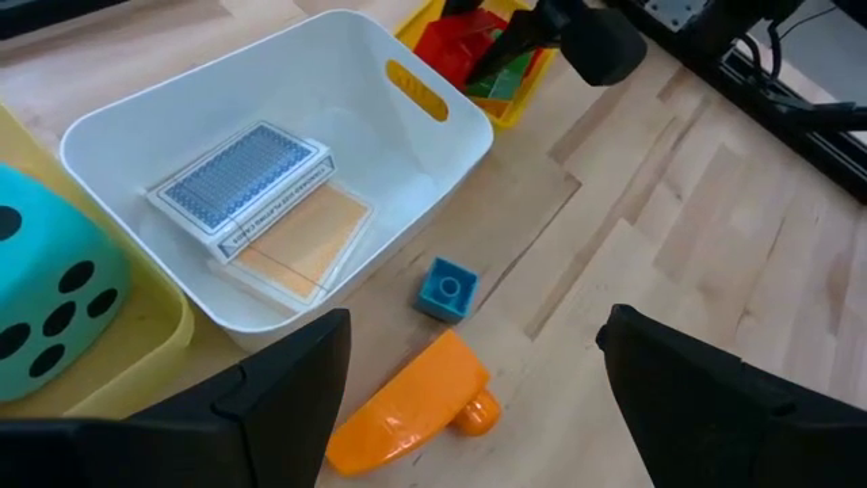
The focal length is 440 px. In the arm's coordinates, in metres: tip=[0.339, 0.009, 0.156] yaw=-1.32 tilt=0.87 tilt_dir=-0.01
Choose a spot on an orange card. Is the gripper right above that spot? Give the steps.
Orange card: pixel (310, 247)
Going straight down, the gripper lands at: (380, 404)
Gap right in the picture ≈ -0.047 m
Gap up in the picture ≈ 0.090 m
Picture right, in the arm's axes = (cos(yaw), sin(yaw)) = (cos(-1.32), sin(-1.32)) = (0.248, -0.969)
Picture up, in the arm's axes = (-sin(yaw), cos(yaw)) = (0.969, 0.248)
Move = gap right × picture right + gap up × picture up = -0.047 × (0.248, -0.969) + 0.090 × (0.969, 0.248) = (0.076, 0.068) m
New position = tip + move = (0.339, 0.009) + (0.076, 0.068) = (0.415, 0.077) m
Distance to move = √(0.076² + 0.068²) = 0.102 m
Lined up (within 0.02 m)? 0.102 ≥ 0.02, so no
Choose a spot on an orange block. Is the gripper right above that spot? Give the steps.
Orange block: pixel (405, 416)
Going straight down, the gripper lands at: (380, 404)
Gap right in the picture ≈ 0.013 m
Gap up in the picture ≈ -0.005 m
Picture right, in the arm's axes = (cos(yaw), sin(yaw)) = (cos(-1.32), sin(-1.32)) = (0.248, -0.969)
Picture up, in the arm's axes = (-sin(yaw), cos(yaw)) = (0.969, 0.248)
Move = gap right × picture right + gap up × picture up = 0.013 × (0.248, -0.969) + (-0.005) × (0.969, 0.248) = (-0.002, -0.014) m
New position = tip + move = (0.339, 0.009) + (-0.002, -0.014) = (0.337, -0.005) m
Distance to move = √((-0.002)² + (-0.014)²) = 0.014 m
Lined up (within 0.02 m)? 0.014 < 0.02, so yes
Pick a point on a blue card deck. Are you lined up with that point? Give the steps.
Blue card deck: pixel (244, 183)
Going straight down, the gripper lands at: (380, 404)
Gap right in the picture ≈ -0.089 m
Gap up in the picture ≈ 0.117 m
Picture right, in the arm's axes = (cos(yaw), sin(yaw)) = (cos(-1.32), sin(-1.32)) = (0.248, -0.969)
Picture up, in the arm's axes = (-sin(yaw), cos(yaw)) = (0.969, 0.248)
Move = gap right × picture right + gap up × picture up = -0.089 × (0.248, -0.969) + 0.117 × (0.969, 0.248) = (0.091, 0.115) m
New position = tip + move = (0.339, 0.009) + (0.091, 0.115) = (0.430, 0.124) m
Distance to move = √(0.091² + 0.115²) = 0.147 m
Lined up (within 0.02 m)? 0.147 ≥ 0.02, so no
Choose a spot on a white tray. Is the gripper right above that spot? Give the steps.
White tray: pixel (447, 129)
Going straight down, the gripper lands at: (380, 404)
Gap right in the picture ≈ 0.030 m
Gap up in the picture ≈ 0.175 m
Picture right, in the arm's axes = (cos(yaw), sin(yaw)) = (cos(-1.32), sin(-1.32)) = (0.248, -0.969)
Picture up, in the arm's axes = (-sin(yaw), cos(yaw)) = (0.969, 0.248)
Move = gap right × picture right + gap up × picture up = 0.030 × (0.248, -0.969) + 0.175 × (0.969, 0.248) = (0.177, 0.014) m
New position = tip + move = (0.339, 0.009) + (0.177, 0.014) = (0.516, 0.023) m
Distance to move = √(0.177² + 0.014²) = 0.178 m
Lined up (within 0.02 m)? 0.178 ≥ 0.02, so no
